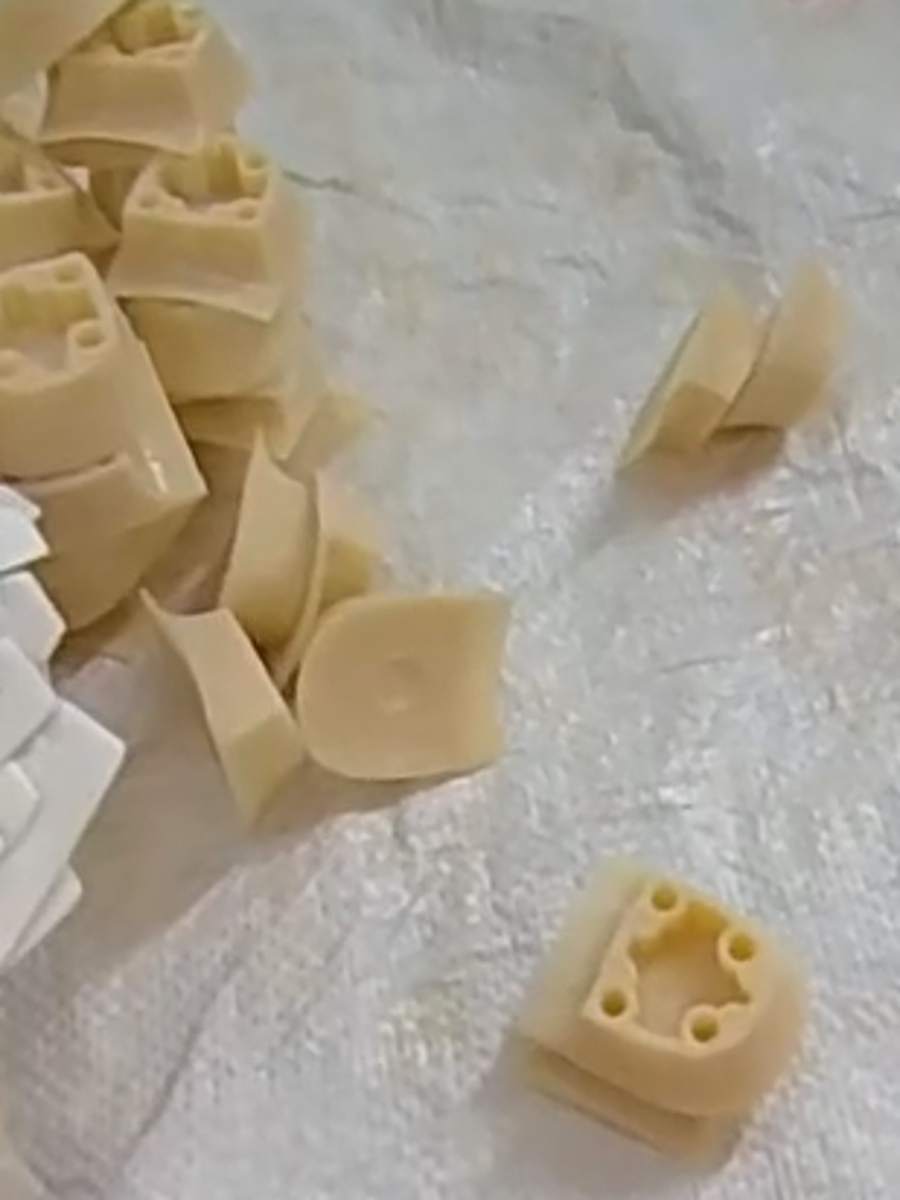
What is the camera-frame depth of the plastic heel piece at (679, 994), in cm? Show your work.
Opposite edges: (549, 952), (783, 1073)
Physical span parallel to the image plane ≈ 4.9 cm
Span in the image = √((783 - 549)² + (1073 - 952)²) = 263 px
Focal length ≈ 1620 px
Distance from the camera = focal length × physical span / span in the image = 1620 × 4.9 / 263 = 30.2 cm
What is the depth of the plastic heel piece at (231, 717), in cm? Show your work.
Opposite edges: (143, 588), (251, 820)
Physical span parallel to the image plane ≈ 5.2 cm
Span in the image = √((251 - 143)² + (820 - 588)²) = 256 px
Distance from the camera = focal length × physical span / span in the image = 1620 × 5.2 / 256 = 32.9 cm
